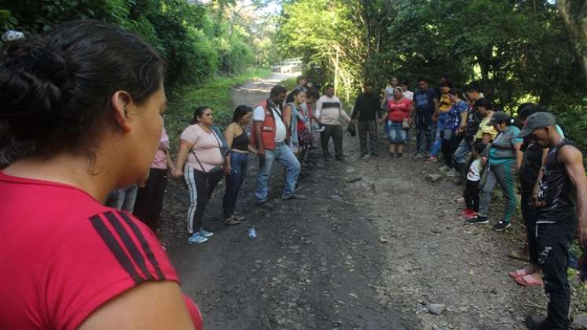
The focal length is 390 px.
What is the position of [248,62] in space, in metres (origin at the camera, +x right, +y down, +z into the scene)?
(-4.77, -10.92, 41.78)

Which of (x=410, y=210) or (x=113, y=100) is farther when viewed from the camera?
(x=410, y=210)

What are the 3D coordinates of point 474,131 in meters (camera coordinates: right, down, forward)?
(3.09, -0.57, 6.71)

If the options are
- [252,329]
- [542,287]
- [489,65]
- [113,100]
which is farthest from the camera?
[489,65]

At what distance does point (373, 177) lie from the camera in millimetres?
8391

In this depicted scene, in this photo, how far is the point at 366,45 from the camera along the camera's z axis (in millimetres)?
15477

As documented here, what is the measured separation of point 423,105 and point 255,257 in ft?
19.0

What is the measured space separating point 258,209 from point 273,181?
1.71 meters

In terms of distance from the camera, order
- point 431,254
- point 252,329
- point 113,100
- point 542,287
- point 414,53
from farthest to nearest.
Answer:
point 414,53 > point 431,254 > point 542,287 > point 252,329 > point 113,100

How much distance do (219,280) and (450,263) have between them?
2.73 metres

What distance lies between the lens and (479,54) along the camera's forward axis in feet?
31.3

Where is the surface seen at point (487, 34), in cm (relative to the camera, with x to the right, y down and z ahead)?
(386, -260, 781)

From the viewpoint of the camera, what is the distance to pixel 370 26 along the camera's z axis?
14.1 metres

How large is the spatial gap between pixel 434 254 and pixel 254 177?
440 cm

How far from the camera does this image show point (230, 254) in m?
4.86

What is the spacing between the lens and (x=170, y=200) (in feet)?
21.1

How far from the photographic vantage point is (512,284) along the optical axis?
424 cm

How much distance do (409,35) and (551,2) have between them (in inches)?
154

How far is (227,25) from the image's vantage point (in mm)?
36781

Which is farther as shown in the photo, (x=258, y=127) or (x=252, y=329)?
(x=258, y=127)

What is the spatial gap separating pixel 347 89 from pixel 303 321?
47.1 feet

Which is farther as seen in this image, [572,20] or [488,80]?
[488,80]

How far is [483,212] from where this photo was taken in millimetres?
5633
